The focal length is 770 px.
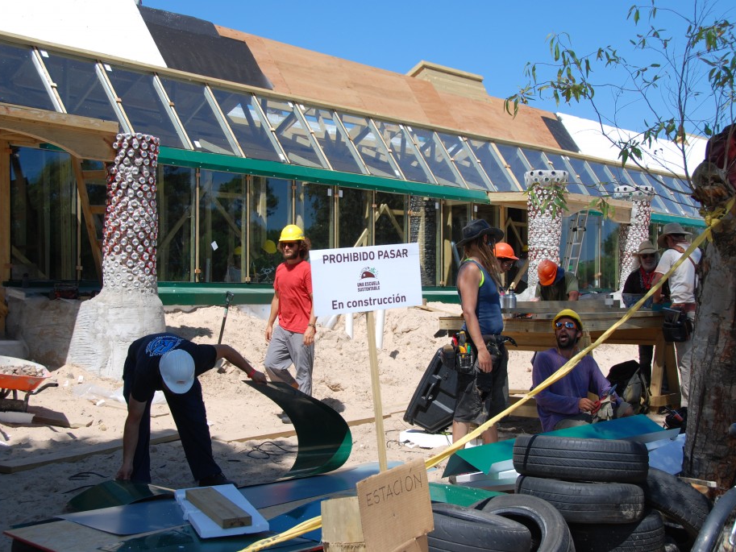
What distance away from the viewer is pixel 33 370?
7490mm

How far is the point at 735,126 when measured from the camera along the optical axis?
418 centimetres

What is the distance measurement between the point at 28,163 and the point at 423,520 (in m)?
9.75

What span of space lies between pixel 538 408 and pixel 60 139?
641 cm

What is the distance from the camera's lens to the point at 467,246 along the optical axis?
5797 mm

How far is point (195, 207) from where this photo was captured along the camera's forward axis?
486 inches

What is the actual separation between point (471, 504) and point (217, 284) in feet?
29.8

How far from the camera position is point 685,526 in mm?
3849

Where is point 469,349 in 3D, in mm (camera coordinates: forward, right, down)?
(5559, 736, 531)

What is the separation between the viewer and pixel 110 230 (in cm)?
934

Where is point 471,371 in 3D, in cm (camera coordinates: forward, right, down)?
(553, 74, 69)

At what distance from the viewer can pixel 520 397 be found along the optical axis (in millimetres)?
8179

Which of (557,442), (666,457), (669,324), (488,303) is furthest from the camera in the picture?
(669,324)

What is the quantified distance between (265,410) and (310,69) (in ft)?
40.8

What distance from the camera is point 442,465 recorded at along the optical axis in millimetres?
6373

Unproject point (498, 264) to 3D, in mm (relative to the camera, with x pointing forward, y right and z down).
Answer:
(6033, 1027, -89)

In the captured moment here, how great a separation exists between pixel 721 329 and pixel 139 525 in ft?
11.0

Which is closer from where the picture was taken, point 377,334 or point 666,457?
point 666,457

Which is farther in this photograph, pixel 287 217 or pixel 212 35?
pixel 212 35

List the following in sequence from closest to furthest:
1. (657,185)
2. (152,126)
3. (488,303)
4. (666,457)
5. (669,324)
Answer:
1. (666,457)
2. (488,303)
3. (669,324)
4. (152,126)
5. (657,185)

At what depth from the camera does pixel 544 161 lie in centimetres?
1960

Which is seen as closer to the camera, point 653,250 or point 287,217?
point 653,250

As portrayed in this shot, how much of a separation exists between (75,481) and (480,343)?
3.05 m
